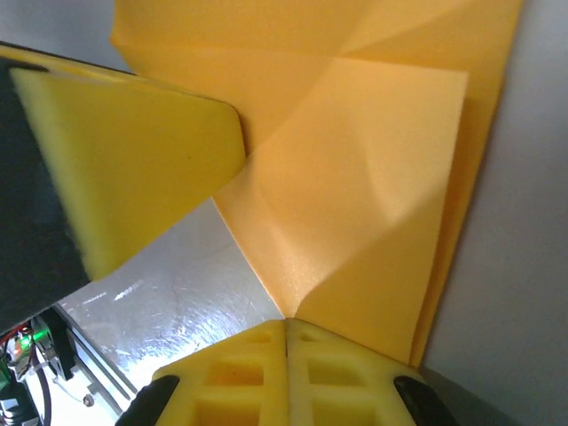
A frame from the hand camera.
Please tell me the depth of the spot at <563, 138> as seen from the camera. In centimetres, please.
4.5 cm.
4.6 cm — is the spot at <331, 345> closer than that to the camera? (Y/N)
N.
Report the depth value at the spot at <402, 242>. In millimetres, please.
63 mm.
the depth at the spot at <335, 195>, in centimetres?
6.9 cm.
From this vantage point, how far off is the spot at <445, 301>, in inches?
2.5 in.
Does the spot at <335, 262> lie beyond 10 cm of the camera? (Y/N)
N.
